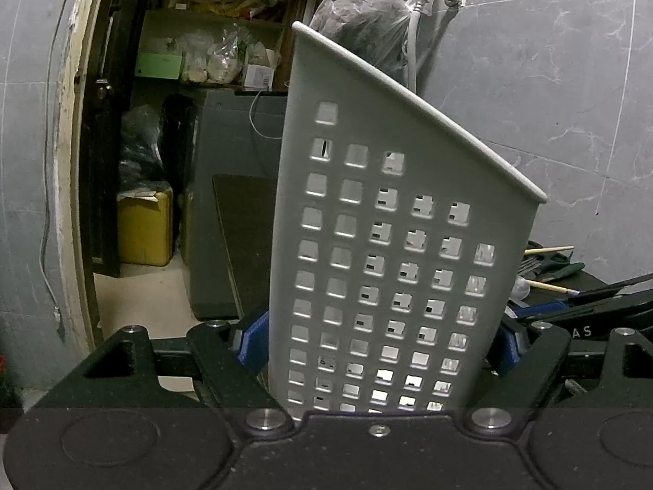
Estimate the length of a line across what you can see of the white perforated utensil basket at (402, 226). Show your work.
Actual span ≈ 6.8 cm
Edges: (274, 217), (526, 244)
Span in the image = √((526 - 274)² + (244 - 217)²) = 253 px
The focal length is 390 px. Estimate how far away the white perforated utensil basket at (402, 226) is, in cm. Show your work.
Depth = focal length × actual span / span in the image = 390 × 6.8 / 253 = 10.5 cm
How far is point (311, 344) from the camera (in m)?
0.110
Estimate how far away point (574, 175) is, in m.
0.558
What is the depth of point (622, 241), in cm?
47.7
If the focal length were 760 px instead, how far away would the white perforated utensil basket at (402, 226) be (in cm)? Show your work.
Depth = focal length × actual span / span in the image = 760 × 6.8 / 253 = 20.4 cm
